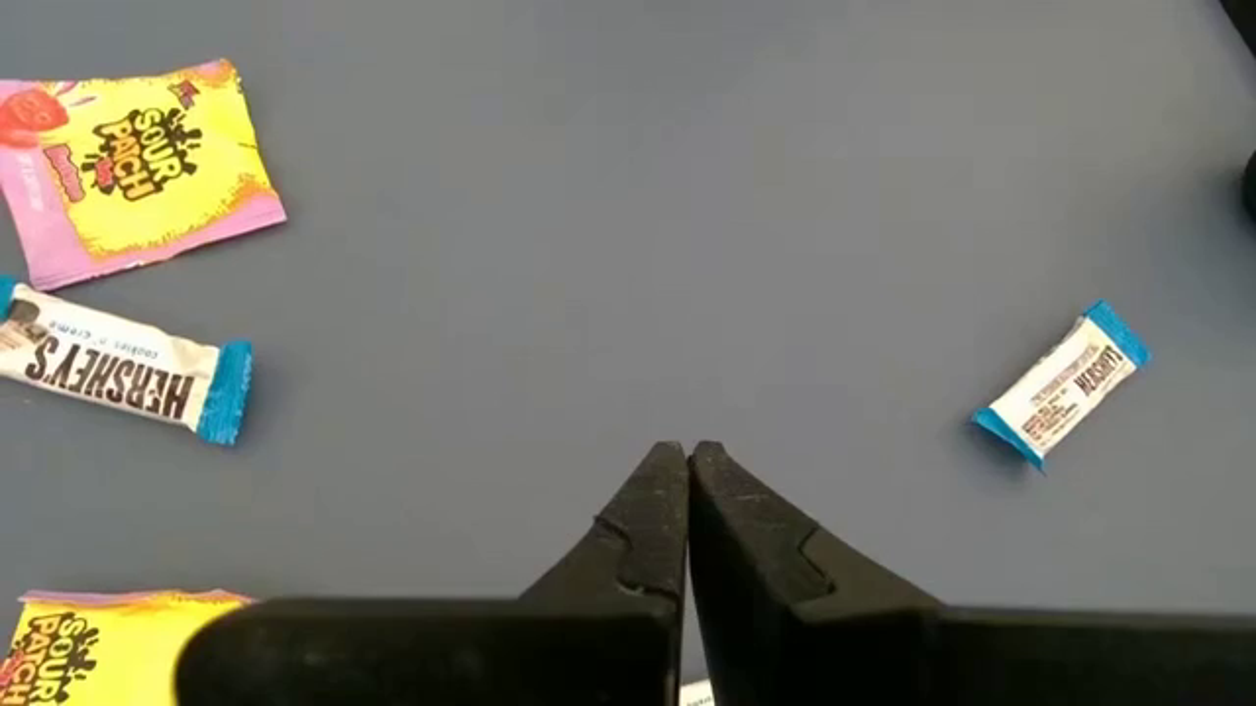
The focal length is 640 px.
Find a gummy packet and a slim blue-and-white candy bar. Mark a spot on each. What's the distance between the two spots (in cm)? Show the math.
Gummy packet: pixel (132, 173), depth ≈ 22.5 cm
Slim blue-and-white candy bar: pixel (1031, 418), depth ≈ 24.9 cm
Difference in the image plane ≈ 35.0 cm
Depth difference = 24.9 − 22.5 = 2.4 cm
Total distance = √(difference in the image plane² + depth difference²) = √(35.0² + 2.4²) = 35.1 cm
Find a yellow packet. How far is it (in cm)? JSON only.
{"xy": [99, 640], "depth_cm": 17.2}
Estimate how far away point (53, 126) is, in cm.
22.4
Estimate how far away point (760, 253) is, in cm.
27.0
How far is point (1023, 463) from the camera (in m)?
0.253
